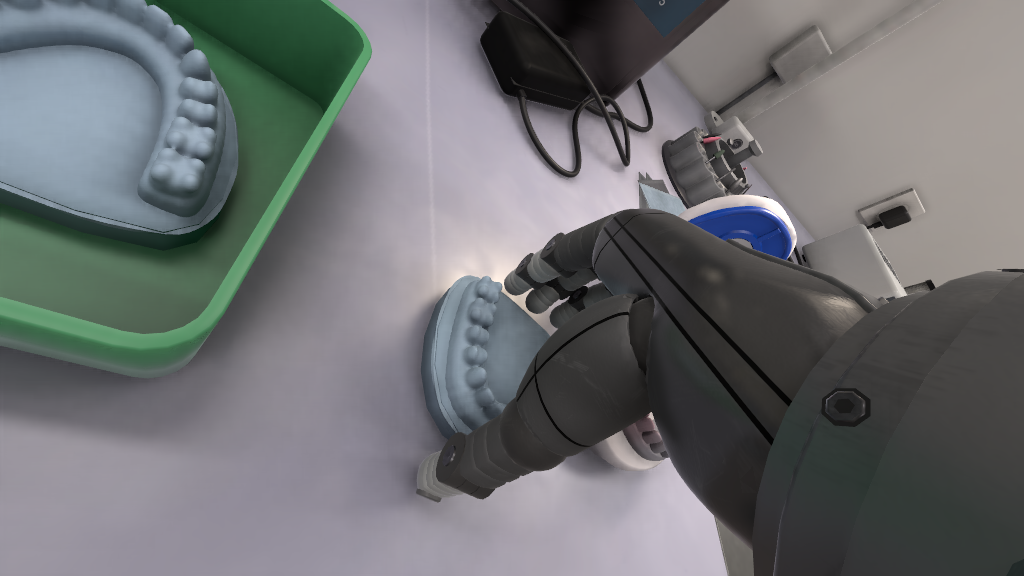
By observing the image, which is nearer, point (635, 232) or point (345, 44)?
point (635, 232)

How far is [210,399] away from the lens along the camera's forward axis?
0.343 ft

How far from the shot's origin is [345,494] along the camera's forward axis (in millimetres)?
116

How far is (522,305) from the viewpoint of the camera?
19.4 centimetres

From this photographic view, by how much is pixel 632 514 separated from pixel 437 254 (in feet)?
0.51

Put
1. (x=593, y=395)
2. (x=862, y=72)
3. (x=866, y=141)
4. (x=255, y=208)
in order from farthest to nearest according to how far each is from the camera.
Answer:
(x=866, y=141), (x=862, y=72), (x=255, y=208), (x=593, y=395)

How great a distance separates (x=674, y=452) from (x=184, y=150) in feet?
0.43

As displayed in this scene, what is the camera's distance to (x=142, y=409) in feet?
0.31

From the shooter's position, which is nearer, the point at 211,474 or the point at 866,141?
the point at 211,474

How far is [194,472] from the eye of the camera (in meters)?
0.10

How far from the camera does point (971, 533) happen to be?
2.6 centimetres

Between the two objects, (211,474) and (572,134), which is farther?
(572,134)

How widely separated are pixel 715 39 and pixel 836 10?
144 millimetres

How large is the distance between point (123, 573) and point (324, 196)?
0.12 m

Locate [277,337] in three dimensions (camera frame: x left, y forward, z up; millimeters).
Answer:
(73, 120, -15)

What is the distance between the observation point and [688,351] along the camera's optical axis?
6.1cm

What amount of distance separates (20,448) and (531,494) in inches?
5.65

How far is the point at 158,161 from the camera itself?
9.3 cm

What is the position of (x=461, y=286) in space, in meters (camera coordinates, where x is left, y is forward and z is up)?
(0.020, 0.156, 0.001)

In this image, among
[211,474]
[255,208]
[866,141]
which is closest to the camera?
[211,474]

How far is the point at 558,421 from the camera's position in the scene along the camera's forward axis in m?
0.08

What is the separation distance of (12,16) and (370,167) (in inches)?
3.74

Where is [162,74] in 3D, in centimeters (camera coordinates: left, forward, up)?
(9.6, 10.6, 5.8)
